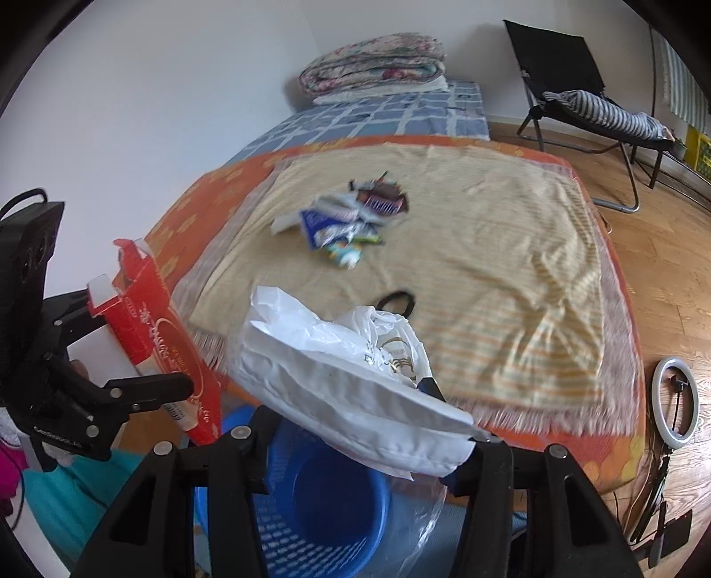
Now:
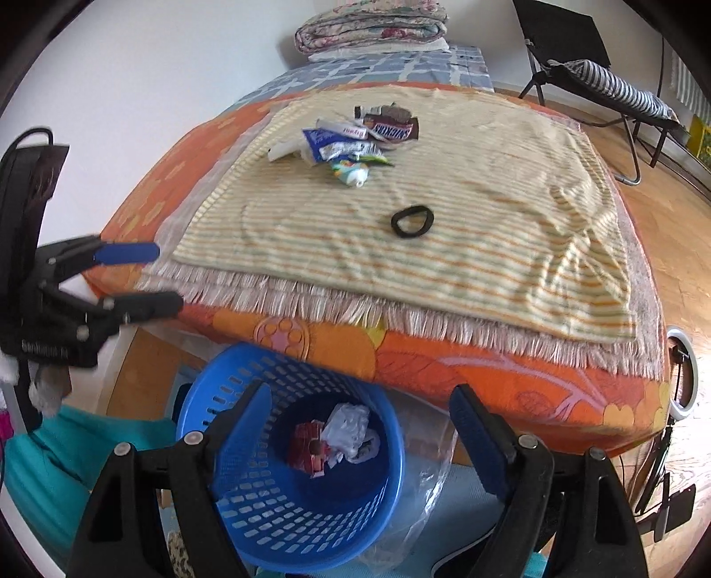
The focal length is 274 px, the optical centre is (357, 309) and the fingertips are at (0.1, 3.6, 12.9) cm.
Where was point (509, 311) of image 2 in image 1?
[475, 389]
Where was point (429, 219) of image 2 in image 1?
[411, 303]
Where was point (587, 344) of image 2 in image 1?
[551, 412]
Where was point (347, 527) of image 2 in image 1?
[342, 558]
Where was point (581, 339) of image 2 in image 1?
[544, 408]
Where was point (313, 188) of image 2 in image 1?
[312, 266]
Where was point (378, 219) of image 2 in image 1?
[367, 303]
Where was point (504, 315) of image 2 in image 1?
[470, 393]
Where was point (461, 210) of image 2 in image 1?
[441, 293]
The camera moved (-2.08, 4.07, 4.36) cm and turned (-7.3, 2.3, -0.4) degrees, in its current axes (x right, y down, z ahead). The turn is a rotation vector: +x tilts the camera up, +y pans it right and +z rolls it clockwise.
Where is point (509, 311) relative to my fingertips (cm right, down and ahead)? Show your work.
In image 1: (475, 389)
Lens distortion: too large to triangulate
Depth ≈ 18.7 cm
Right of the camera ≈ 11.7 cm
Down from the camera ≈ 0.1 cm
From the fingertips = (right, down, depth) - fingertips = (11.7, 0.1, 18.7) - (0.1, 3.6, 12.9) = (11.6, -3.5, 5.8) cm
Between the fingers? no
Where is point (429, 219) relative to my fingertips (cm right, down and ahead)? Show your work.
In image 1: (411, 303)
Lens distortion: too large to triangulate
Depth ≈ 22.8 cm
Right of the camera ≈ 6.4 cm
Down from the camera ≈ -8.0 cm
From the fingertips = (right, down, depth) - fingertips = (6.4, -8.0, 22.8) - (0.1, 3.6, 12.9) = (6.3, -11.6, 9.9) cm
Between the fingers? no
